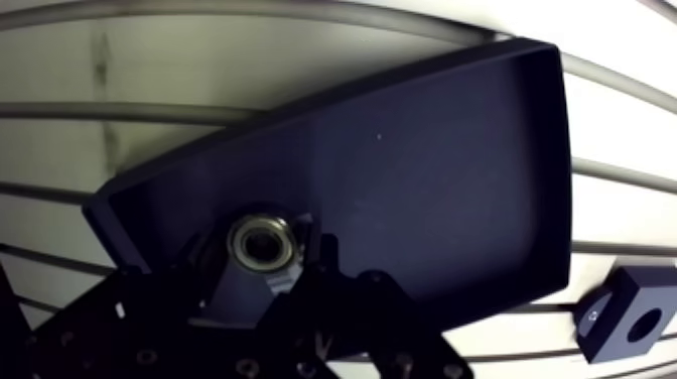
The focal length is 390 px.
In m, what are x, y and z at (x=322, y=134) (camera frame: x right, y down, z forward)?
(-0.005, -0.027, 0.161)

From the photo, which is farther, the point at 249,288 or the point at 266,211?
the point at 249,288

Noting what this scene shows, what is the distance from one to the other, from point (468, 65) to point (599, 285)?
0.643 ft

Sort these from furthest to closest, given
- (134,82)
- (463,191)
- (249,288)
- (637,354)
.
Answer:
1. (637,354)
2. (249,288)
3. (463,191)
4. (134,82)

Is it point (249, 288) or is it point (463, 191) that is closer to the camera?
point (463, 191)

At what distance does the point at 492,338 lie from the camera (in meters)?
0.232

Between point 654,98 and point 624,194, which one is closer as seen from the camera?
point 654,98

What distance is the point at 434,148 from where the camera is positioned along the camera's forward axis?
16.4cm

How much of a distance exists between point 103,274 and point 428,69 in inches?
8.48

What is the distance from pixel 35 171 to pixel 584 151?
299 mm

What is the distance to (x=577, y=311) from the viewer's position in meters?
0.221

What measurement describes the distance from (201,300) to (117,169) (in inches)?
3.37

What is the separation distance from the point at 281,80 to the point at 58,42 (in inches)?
4.49

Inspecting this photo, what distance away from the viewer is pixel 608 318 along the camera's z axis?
0.683 ft

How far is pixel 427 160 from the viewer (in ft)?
0.547

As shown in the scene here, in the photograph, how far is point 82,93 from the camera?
0.496 feet

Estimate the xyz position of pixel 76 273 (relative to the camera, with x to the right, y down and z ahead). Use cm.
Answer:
(-16.6, 4.7, 20.4)

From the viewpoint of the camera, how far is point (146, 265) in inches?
6.48

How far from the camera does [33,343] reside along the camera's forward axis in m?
0.085

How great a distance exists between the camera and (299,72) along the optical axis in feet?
0.500

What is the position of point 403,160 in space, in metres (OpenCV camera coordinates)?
(0.030, -0.017, 0.167)

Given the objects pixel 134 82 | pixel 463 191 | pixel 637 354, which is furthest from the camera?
pixel 637 354

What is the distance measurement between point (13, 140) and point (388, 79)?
0.665ft
